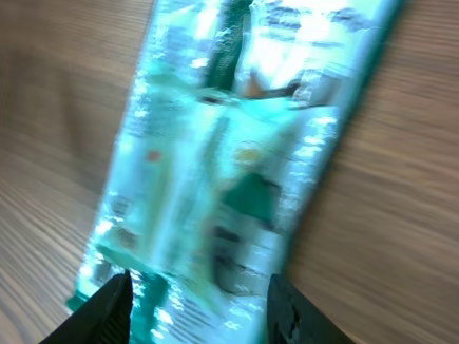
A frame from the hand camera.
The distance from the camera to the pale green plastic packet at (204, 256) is 19.2 cm.
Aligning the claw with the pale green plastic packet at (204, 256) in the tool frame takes 0.2 cm right and 5.5 cm down.
